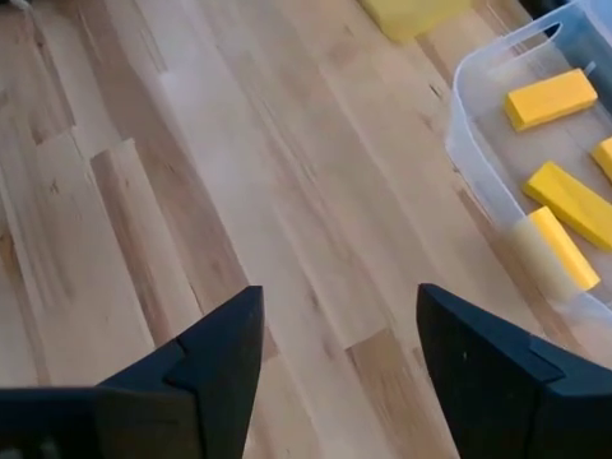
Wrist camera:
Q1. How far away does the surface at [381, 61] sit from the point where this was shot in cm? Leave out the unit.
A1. 36.6

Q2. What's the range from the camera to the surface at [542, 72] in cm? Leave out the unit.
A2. 34.5

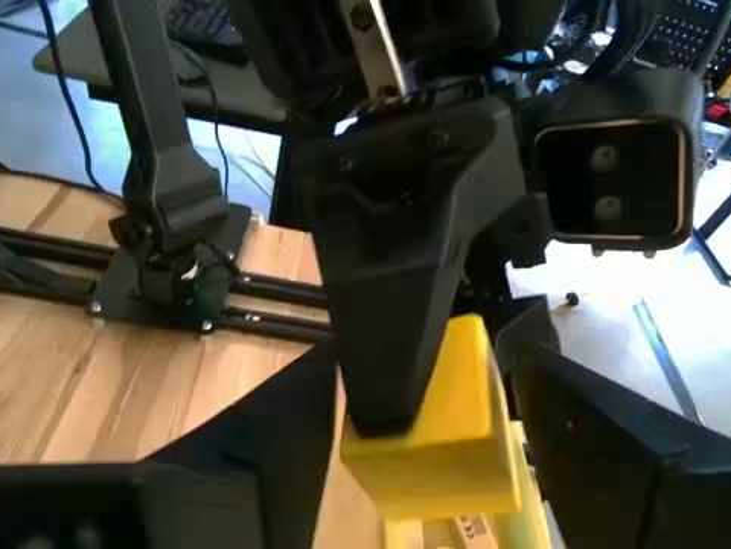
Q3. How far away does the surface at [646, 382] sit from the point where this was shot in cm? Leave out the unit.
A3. 191.4

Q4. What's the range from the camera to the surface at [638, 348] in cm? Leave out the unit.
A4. 204.7

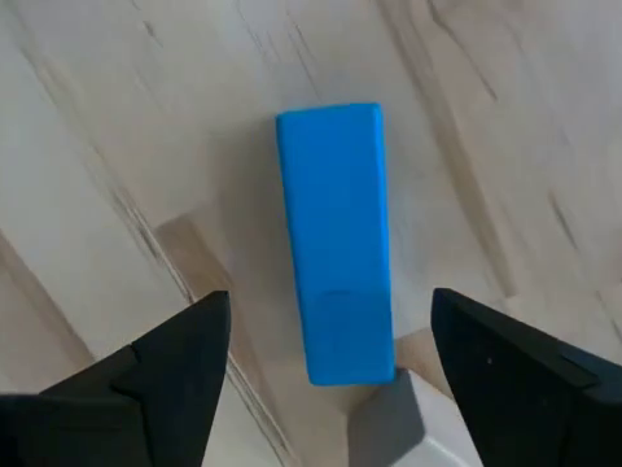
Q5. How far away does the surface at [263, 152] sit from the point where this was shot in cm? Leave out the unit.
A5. 11.2

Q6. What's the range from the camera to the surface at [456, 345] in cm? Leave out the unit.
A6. 9.3

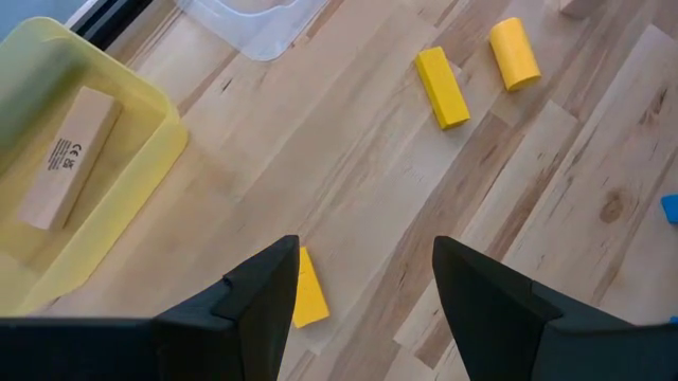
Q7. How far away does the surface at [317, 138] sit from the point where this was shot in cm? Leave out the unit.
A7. 31.5

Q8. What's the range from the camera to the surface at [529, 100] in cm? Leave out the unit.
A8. 33.9

